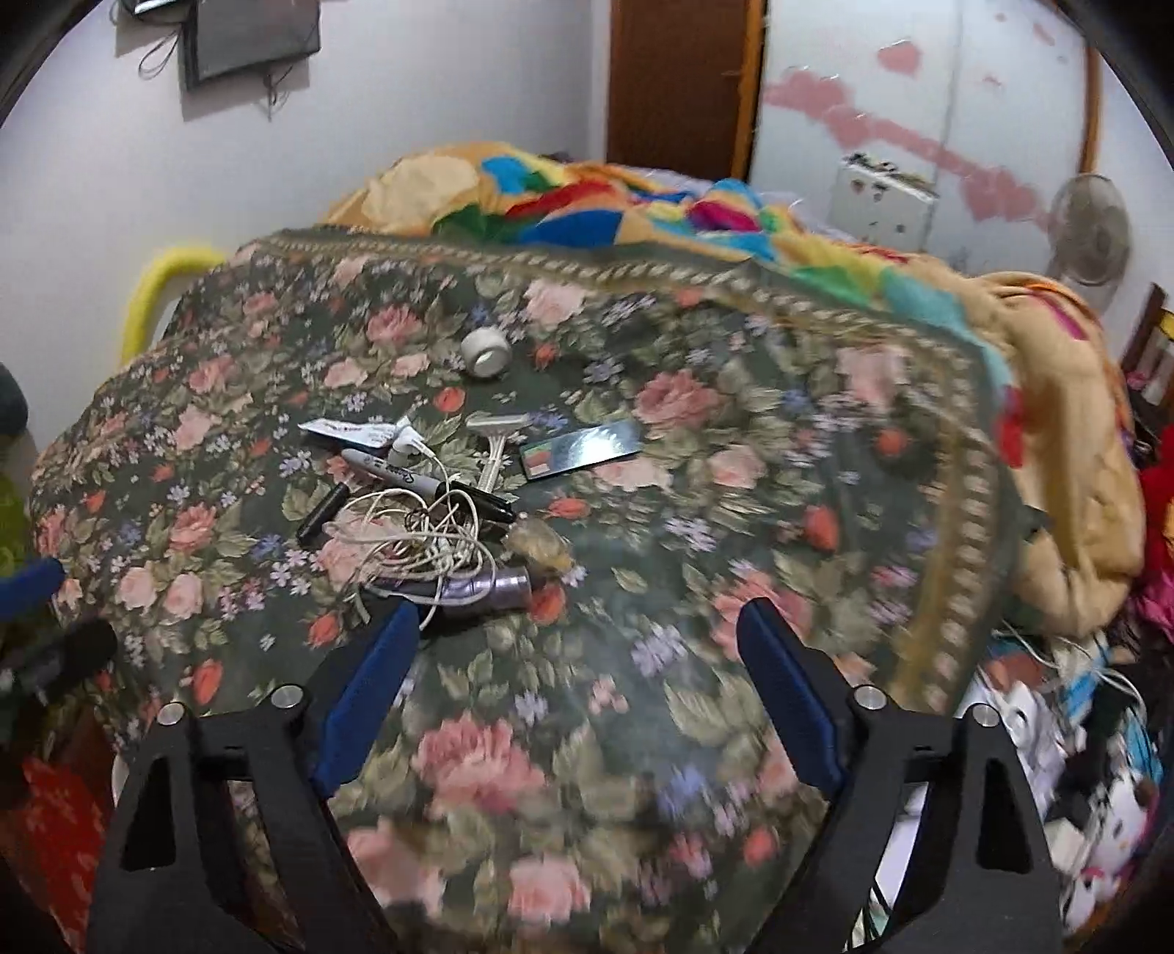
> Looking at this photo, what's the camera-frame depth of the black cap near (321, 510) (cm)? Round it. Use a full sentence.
The camera sees the black cap near (321, 510) at a depth of 26 cm.
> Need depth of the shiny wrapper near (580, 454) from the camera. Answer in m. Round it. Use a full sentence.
From the lens, the shiny wrapper near (580, 454) is about 0.29 m away.
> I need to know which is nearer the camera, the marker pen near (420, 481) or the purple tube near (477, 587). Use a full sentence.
Looking at the marker pen near (420, 481) and the purple tube near (477, 587), what sits nearer the lens is the purple tube.
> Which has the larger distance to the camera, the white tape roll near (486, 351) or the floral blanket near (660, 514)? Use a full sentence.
In terms of distance to the camera, between the white tape roll near (486, 351) and the floral blanket near (660, 514) the larger belongs to the white tape roll.
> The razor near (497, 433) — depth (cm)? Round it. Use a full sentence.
From the viewpoint of this photo, the razor near (497, 433) is 29 cm away.
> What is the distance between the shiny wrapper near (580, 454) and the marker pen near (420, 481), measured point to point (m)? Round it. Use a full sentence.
The real-world distance between the shiny wrapper near (580, 454) and the marker pen near (420, 481) is approximately 0.10 m.
